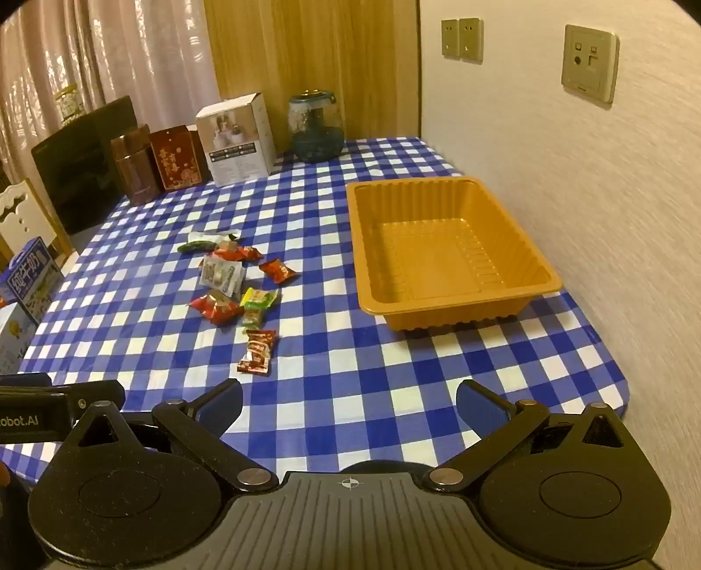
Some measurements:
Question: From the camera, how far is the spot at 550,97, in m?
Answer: about 0.302 m

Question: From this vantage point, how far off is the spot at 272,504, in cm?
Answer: about 5.1 cm

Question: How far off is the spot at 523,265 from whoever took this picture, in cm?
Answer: about 34.6 cm

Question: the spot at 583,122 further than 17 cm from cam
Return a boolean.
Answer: true

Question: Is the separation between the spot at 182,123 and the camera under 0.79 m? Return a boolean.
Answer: false

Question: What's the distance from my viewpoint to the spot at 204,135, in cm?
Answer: about 59.9 cm

